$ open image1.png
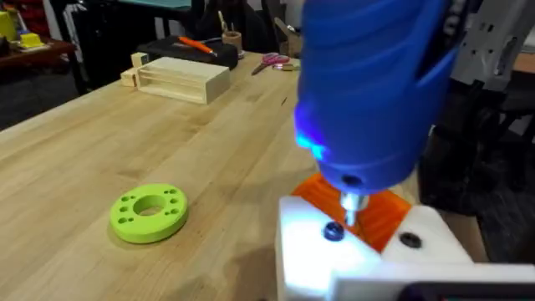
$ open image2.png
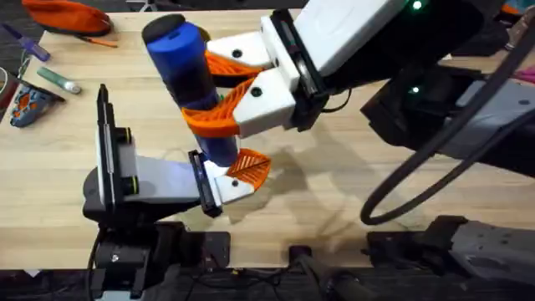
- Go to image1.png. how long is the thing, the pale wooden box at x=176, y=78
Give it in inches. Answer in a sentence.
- Measured end to end, the pale wooden box at x=176, y=78 is approximately 8.3 in.
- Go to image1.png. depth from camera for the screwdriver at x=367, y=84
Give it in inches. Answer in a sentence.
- The camera sees the screwdriver at x=367, y=84 at a depth of 3.8 in.
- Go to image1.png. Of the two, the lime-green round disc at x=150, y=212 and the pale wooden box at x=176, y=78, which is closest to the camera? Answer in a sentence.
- Between the lime-green round disc at x=150, y=212 and the pale wooden box at x=176, y=78, the lens is nearest to the lime-green round disc.
